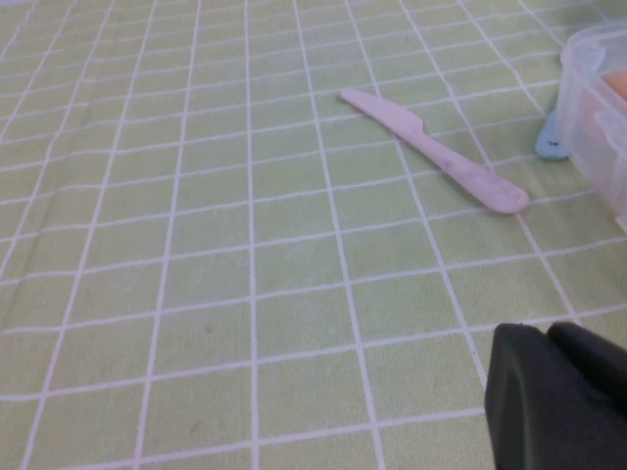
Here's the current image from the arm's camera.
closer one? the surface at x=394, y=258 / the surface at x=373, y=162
The surface at x=394, y=258 is closer to the camera.
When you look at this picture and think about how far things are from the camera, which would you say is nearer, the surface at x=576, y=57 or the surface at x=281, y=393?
The surface at x=281, y=393.
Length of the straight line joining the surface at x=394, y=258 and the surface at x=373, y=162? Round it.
About 9 centimeters, straight-line.
